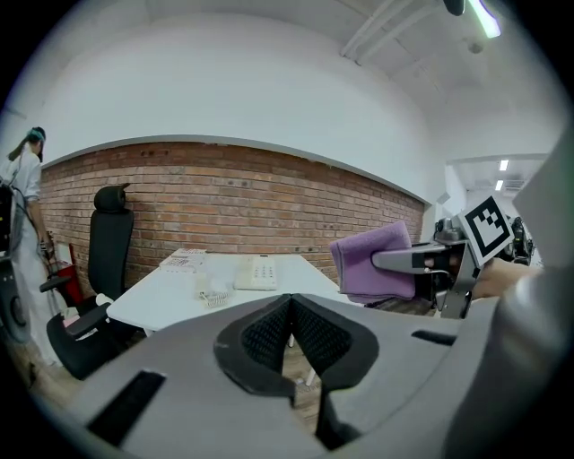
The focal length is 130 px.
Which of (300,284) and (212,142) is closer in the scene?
(300,284)

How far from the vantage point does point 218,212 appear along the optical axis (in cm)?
77.0

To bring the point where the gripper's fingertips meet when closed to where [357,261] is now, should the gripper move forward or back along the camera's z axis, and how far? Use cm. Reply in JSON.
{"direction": "forward", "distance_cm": 8.6}

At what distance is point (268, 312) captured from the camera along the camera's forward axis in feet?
0.251

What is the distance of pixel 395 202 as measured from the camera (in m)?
1.295

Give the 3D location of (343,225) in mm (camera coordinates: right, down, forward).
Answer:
(461, -29, 1078)

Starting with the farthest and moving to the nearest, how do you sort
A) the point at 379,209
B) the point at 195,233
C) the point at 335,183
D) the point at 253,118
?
the point at 379,209 → the point at 335,183 → the point at 195,233 → the point at 253,118

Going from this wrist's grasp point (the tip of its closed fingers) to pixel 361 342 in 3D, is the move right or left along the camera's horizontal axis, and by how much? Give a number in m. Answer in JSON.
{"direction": "right", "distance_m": 0.024}

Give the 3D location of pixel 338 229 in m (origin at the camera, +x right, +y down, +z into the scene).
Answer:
(0.407, 0.008, 1.064)

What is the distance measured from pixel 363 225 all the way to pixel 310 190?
62.2 centimetres

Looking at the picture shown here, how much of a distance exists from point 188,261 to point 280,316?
25.46 inches

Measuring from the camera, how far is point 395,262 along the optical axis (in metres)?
0.152

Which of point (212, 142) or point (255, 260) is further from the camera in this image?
point (212, 142)

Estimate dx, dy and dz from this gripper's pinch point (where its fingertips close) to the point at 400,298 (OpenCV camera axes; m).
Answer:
(0.165, 0.053, 0.050)

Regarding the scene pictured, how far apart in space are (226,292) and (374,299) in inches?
15.88

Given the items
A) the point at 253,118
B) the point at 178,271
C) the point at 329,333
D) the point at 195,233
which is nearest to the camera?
the point at 329,333

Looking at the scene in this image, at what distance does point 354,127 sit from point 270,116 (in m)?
0.663

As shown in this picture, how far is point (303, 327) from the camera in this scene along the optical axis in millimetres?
87

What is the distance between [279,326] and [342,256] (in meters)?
0.152

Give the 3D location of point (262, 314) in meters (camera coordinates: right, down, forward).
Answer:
(-0.016, 0.052, 0.074)

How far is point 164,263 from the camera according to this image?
1.521ft

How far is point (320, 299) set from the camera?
0.096m

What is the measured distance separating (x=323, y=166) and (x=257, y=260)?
0.820 metres

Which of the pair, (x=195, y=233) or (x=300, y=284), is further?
(x=195, y=233)

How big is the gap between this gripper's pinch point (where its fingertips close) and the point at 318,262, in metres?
0.980

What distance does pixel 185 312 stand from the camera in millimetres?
284

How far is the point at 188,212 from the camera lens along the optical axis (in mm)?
712
